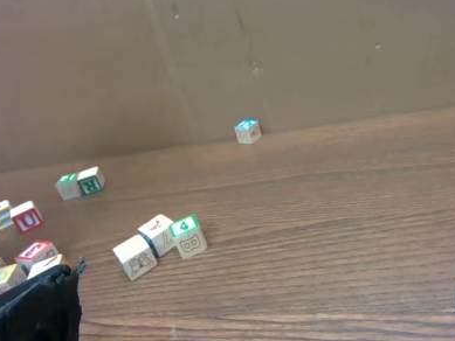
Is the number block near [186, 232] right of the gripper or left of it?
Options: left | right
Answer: left
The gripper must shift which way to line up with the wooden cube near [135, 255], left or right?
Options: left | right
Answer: left
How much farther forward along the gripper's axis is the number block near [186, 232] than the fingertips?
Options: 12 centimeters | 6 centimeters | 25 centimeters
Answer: 25 centimeters
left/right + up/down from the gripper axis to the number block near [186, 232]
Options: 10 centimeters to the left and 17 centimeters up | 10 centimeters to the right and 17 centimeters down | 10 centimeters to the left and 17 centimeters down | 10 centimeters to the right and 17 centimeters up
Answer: 10 centimeters to the left and 17 centimeters down
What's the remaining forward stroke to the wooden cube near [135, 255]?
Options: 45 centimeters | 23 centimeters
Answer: 23 centimeters
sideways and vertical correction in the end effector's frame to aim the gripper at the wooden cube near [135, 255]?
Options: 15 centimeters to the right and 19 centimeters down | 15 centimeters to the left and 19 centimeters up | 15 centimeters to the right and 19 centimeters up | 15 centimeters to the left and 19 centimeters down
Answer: 15 centimeters to the left and 19 centimeters down
